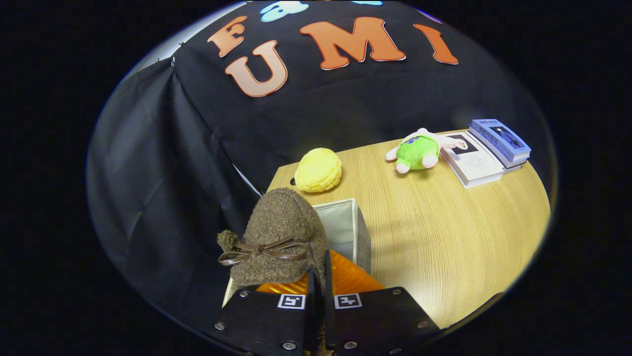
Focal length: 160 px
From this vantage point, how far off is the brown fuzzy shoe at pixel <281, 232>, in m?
about 0.130 meters
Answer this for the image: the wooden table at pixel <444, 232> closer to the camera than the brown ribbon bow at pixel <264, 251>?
no
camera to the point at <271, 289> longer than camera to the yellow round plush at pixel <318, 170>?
no
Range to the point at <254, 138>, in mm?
about 826 millimeters
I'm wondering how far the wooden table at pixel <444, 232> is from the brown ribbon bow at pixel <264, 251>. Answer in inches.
about 14.7 inches
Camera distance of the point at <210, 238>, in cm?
about 67.1 centimeters
